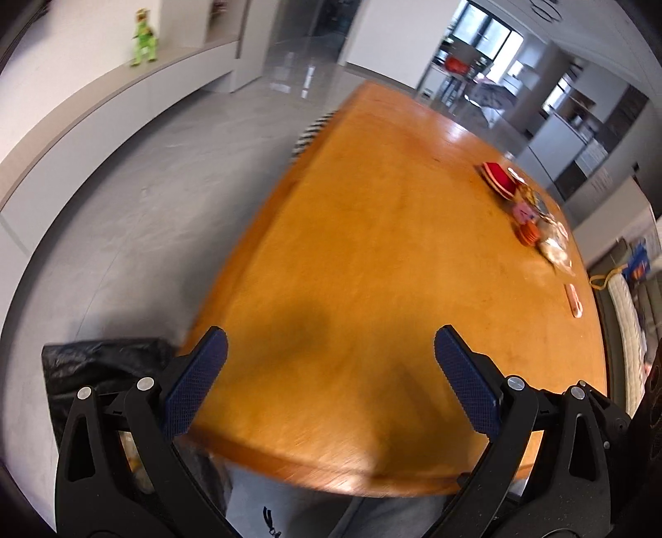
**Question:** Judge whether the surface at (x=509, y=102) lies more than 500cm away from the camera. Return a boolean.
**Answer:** False

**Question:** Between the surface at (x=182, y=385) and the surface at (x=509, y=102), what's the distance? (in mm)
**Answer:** 4684mm

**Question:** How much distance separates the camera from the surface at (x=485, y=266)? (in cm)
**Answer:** 27.0cm

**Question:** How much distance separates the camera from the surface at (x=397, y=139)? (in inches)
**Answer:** 14.4in

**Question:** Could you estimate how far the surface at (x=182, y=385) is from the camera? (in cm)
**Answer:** 6.6cm

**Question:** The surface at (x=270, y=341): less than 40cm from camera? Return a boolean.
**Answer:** True

